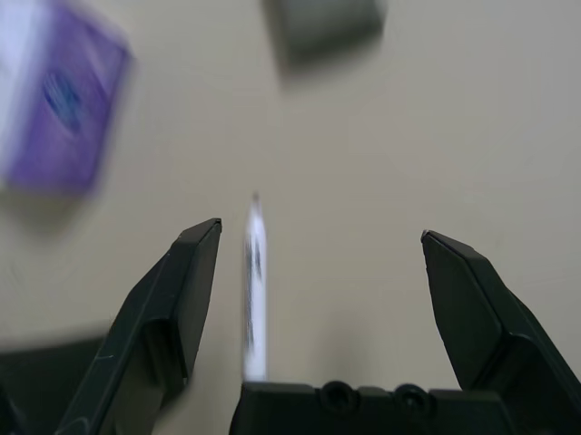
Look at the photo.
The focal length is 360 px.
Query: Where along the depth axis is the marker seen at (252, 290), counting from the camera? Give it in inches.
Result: around 9 inches
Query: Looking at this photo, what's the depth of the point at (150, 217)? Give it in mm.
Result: around 270 millimeters
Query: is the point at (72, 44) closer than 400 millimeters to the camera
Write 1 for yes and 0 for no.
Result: 1
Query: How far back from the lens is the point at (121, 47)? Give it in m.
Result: around 0.28 meters
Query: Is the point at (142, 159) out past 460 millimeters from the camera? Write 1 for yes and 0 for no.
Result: 0
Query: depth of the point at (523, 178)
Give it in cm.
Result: around 20 centimeters
